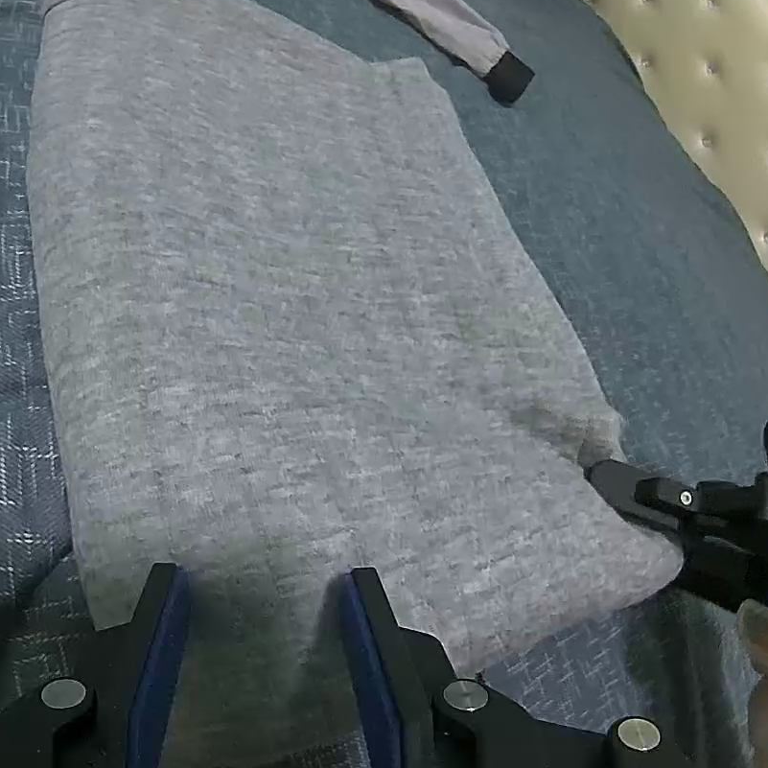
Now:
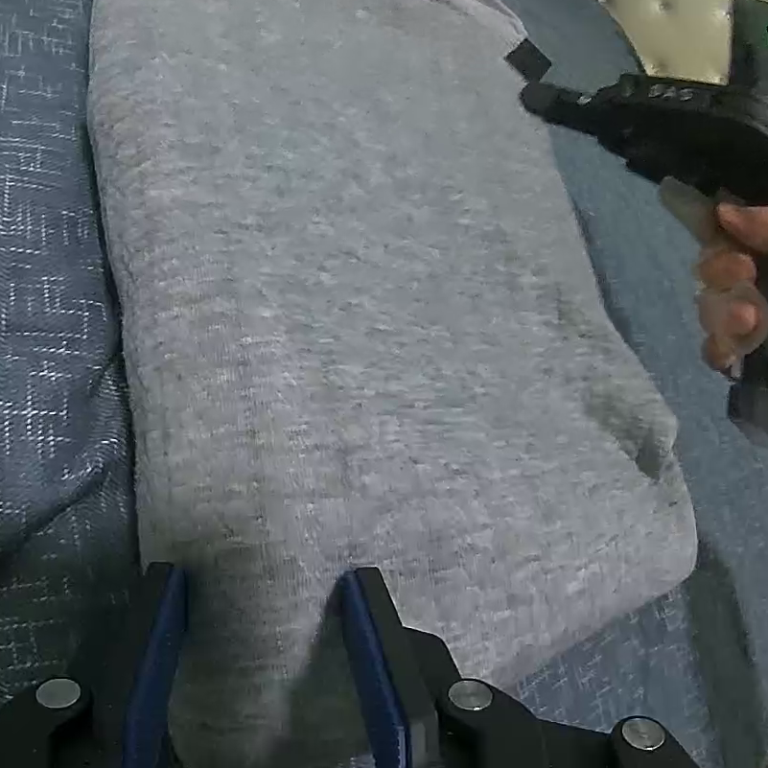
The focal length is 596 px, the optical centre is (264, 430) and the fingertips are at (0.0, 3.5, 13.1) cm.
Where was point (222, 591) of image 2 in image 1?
[220, 594]
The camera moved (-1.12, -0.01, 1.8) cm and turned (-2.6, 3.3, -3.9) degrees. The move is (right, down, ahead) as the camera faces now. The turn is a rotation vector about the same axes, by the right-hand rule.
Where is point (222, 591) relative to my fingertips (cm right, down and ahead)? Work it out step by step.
In image 1: (220, 594)
Lens distortion: small
Without the rotation = (220, 594) rotated by (2.6, -3.3, 3.9) degrees = (176, 562)
Shift in x = 176 - 222 = -46 px
Pixels from centre = 176 - 264 = -88 px
Depth = (focal length * move right - pixels from centre * move ahead) / shift = (596 * (-1.12) - (-88) * 1.8) / (-46) = (-667.52 - (-158.4)) / (-46) = -509.12 / (-46) = 11.1 cm
Right of the camera = (x - centre x) * depth / focal length = (222 - 264) * 11.1 / 596 = -0.8 cm
Down from the camera = (y - centre y) * depth / focal length = (591 - 430) * 11.1 / 596 = 3.0 cm
Offset = (right, down, depth) - fingertips = (-0.8, 3.0, 11.1) - (0.0, 3.5, 13.1) = (-0.8, -0.5, -2.0) cm
Would the fingertips close on that exact spot? yes
